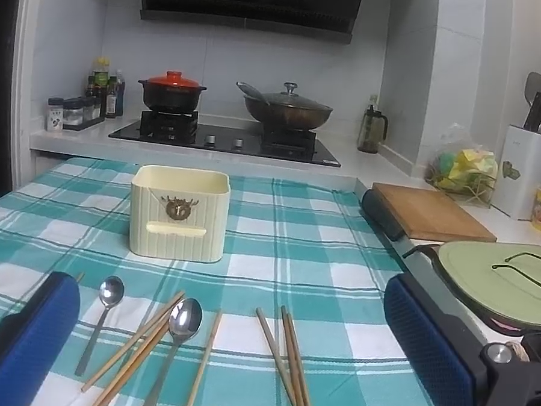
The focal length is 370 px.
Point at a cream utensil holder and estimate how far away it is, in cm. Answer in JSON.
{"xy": [180, 221], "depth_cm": 57.9}
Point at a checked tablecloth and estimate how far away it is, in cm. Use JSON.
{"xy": [296, 229], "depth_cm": 77.3}
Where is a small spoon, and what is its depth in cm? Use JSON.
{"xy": [99, 326], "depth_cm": 40.6}
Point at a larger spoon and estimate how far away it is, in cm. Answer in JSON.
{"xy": [171, 356], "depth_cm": 37.7}
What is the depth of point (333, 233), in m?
0.769
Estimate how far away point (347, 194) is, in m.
1.024
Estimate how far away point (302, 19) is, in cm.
136.9
